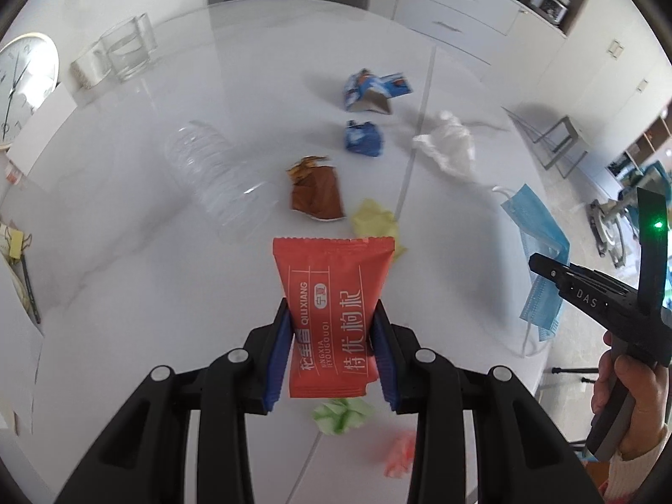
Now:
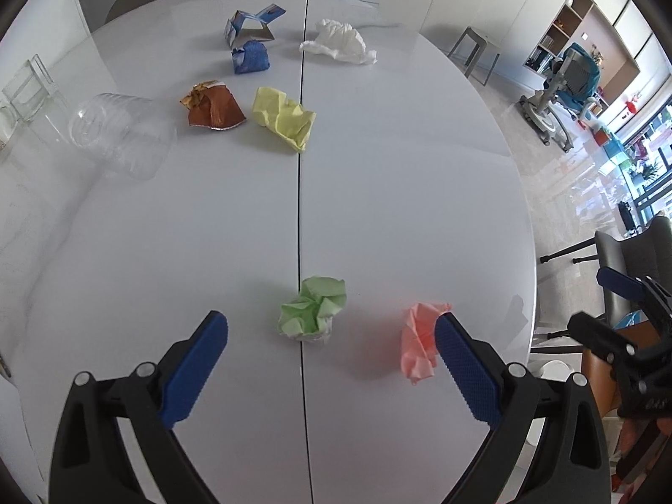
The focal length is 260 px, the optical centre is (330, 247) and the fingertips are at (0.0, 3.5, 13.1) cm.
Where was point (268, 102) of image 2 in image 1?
[368, 215]
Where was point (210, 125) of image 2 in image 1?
[310, 212]
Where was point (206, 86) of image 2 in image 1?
[315, 162]
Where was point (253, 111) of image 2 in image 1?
[353, 219]
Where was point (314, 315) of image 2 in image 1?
[342, 420]
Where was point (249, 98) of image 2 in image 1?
[352, 190]
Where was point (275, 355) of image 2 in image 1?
[300, 431]
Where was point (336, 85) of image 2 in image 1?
[435, 201]
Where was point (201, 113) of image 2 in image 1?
[304, 194]
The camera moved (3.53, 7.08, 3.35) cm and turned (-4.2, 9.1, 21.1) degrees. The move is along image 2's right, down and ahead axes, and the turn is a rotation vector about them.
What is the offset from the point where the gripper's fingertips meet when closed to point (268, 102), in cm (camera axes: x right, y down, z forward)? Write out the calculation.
Same point in image 1: (368, 215)
Lens distortion: too large to triangulate
Estimated depth ≈ 18.0 cm
Right of the camera ≈ -4.9 cm
Down from the camera ≈ -11.6 cm
Offset = (right, down, depth) - fingertips = (-4.9, -11.6, 18.0) - (0.0, 3.5, 13.1) = (-4.9, -15.1, 4.9) cm
Between the fingers? no
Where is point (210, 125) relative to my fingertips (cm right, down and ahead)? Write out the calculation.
Same point in image 1: (310, 212)
Lens distortion: too large to triangulate
Estimated depth ≈ 18.3 cm
Right of the camera ≈ -10.0 cm
Down from the camera ≈ -10.2 cm
Offset = (right, down, depth) - fingertips = (-10.0, -10.2, 18.3) - (0.0, 3.5, 13.1) = (-10.0, -13.7, 5.2) cm
Between the fingers? no
